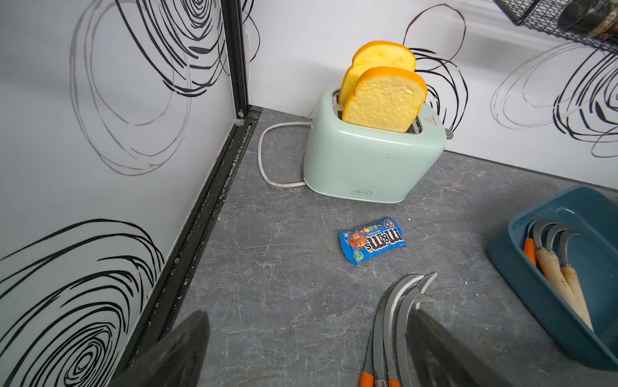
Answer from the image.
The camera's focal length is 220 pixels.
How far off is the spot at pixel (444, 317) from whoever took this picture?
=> around 36.1 cm
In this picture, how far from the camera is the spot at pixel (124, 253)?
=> around 28.9 cm
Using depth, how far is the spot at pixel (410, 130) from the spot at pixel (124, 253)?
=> around 46.0 cm
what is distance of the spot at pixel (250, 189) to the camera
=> around 43.3 cm
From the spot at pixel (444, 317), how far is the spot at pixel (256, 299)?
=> around 31.2 cm
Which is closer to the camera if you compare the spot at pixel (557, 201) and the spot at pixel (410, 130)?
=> the spot at pixel (410, 130)
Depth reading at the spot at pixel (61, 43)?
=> around 18.0 cm
